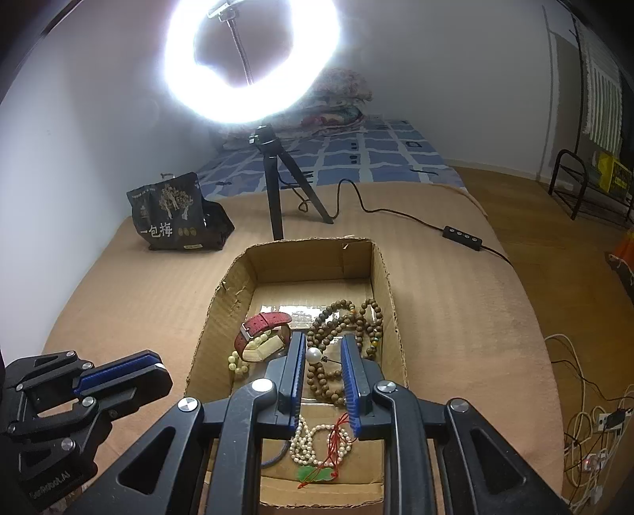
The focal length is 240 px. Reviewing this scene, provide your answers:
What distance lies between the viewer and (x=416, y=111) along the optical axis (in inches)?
45.61

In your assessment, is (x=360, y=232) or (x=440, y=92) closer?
(x=360, y=232)

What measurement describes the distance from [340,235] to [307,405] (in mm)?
272

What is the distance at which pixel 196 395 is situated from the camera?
0.174 m

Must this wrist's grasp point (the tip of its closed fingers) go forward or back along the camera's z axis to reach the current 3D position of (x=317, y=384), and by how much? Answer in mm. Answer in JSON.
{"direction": "forward", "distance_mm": 83}

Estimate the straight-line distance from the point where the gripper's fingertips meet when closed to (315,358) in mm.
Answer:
23

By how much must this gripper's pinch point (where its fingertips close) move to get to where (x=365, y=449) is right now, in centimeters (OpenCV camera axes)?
(3.8, 11.1, 3.7)

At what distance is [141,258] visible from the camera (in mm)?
441

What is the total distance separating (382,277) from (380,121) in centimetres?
128.5

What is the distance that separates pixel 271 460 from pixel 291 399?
0.153 m

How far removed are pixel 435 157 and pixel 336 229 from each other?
52.9 centimetres

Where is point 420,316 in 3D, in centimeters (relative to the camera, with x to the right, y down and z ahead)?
(11.7, 4.8, 26.3)

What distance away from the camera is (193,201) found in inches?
14.13

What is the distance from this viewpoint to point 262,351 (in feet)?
0.766

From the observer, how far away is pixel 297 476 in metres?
0.155

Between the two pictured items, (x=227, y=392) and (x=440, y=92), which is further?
(x=440, y=92)

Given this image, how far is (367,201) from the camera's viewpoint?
46.3 cm

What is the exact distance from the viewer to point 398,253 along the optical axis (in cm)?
34.3

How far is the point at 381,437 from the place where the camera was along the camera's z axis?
0.065m

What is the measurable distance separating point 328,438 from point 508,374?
0.660 feet

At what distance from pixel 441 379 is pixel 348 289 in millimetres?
153

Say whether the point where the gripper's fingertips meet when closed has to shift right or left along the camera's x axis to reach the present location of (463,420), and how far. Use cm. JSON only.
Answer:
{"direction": "right", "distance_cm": 4.4}

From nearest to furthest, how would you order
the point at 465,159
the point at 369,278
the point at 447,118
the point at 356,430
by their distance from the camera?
1. the point at 356,430
2. the point at 369,278
3. the point at 447,118
4. the point at 465,159

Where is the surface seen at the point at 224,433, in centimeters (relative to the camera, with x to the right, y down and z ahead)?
(-2.7, 4.5, 5.5)

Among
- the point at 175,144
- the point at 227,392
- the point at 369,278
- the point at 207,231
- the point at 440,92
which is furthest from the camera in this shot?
the point at 440,92

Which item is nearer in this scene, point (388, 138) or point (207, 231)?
point (207, 231)

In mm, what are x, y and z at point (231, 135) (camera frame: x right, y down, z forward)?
(-418, -664, 968)
